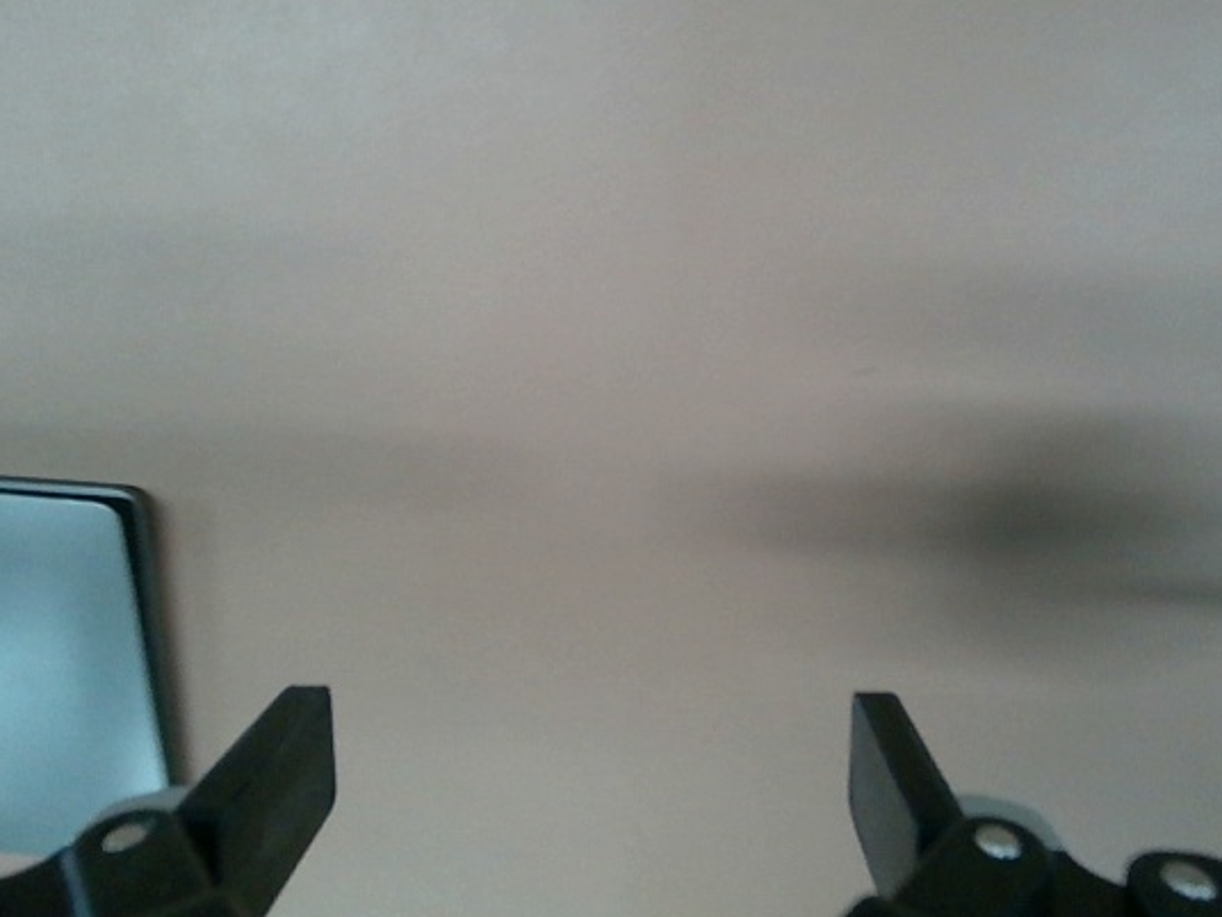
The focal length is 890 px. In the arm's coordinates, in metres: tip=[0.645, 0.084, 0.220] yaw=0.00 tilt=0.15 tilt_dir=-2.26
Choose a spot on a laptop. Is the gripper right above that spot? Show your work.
Laptop: at (37, 637)
Where the gripper would land: (677, 407)
Gap right in the image ≈ -0.315 m
Gap up in the image ≈ -0.117 m
Image right, in the arm's axes = (cos(yaw), sin(yaw)) = (cos(0.00), sin(0.00)) = (1.000, 0.000)
Image up, in the arm's axes = (-sin(yaw), cos(yaw)) = (0.000, 1.000)
Move = gap right × image right + gap up × image up = -0.315 × (1.000, 0.000) + (-0.117) × (0.000, 1.000) = (-0.315, -0.117) m
Goal = tip + move = (0.645, 0.084) + (-0.315, -0.117) = (0.330, -0.033) m
Length of the move = √((-0.315)² + (-0.117)²) = 0.336 m
Lined up (within 0.02 m)? 0.336 ≥ 0.02, so no
